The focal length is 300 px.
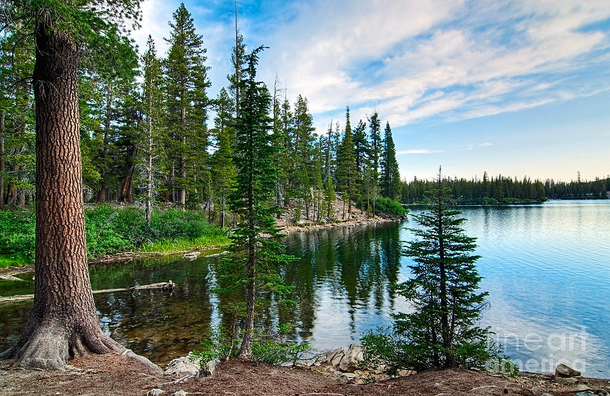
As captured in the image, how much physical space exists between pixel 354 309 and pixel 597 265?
1850 centimetres

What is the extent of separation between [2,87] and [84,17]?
9.71 ft

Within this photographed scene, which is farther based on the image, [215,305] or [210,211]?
[210,211]

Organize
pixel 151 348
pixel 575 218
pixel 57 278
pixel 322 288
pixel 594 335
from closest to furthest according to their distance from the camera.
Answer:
1. pixel 57 278
2. pixel 151 348
3. pixel 594 335
4. pixel 322 288
5. pixel 575 218

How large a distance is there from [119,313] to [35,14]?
984cm

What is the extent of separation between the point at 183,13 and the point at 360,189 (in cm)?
4162

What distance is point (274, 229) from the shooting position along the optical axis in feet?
20.6

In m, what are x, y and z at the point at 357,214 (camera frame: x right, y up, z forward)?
(10.46, -3.24, 58.97)

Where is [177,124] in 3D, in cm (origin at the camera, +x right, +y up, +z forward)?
(-1288, 749, 3003)

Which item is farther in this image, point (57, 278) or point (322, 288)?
point (322, 288)

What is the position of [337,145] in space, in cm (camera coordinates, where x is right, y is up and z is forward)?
(770, 1265, 7088)

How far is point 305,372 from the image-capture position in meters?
6.22

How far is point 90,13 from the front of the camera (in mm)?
6199

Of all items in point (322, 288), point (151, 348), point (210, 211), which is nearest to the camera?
point (151, 348)

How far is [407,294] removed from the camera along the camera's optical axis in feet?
22.5

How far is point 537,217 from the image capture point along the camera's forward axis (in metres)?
52.8

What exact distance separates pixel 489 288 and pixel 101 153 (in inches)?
1358

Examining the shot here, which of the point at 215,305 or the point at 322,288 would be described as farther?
the point at 322,288

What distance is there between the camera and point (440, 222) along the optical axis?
7023 mm

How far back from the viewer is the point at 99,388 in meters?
4.50

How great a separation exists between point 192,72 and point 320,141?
4845 cm

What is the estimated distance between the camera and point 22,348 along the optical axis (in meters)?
5.46

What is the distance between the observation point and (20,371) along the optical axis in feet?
16.3
